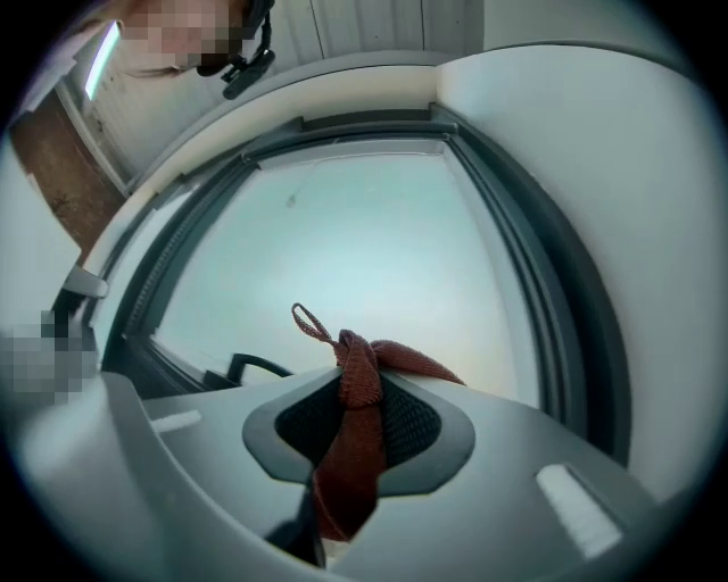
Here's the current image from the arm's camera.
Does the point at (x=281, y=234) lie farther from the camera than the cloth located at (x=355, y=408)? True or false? True
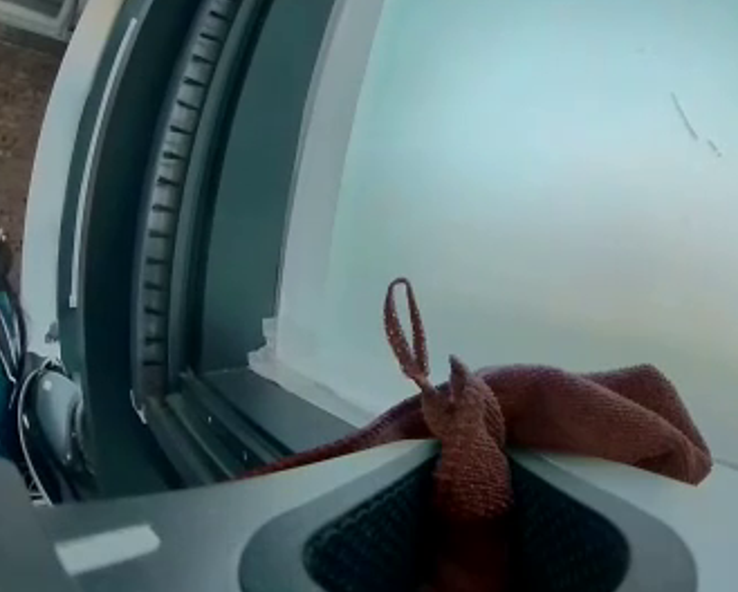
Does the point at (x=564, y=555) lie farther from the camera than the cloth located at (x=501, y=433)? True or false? False
